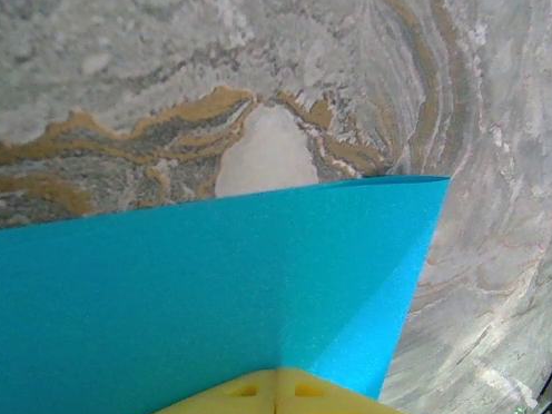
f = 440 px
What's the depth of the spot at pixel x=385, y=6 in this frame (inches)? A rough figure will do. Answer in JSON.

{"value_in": 3}

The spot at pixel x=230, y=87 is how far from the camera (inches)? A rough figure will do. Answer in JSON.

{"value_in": 2}

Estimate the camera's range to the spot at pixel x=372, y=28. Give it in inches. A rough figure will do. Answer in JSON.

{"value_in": 3}

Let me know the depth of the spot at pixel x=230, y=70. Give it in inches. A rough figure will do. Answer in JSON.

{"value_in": 2}

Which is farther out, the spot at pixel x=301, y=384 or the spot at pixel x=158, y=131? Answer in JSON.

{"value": "spot at pixel x=301, y=384"}

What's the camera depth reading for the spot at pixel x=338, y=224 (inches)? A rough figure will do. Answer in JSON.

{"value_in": 3}

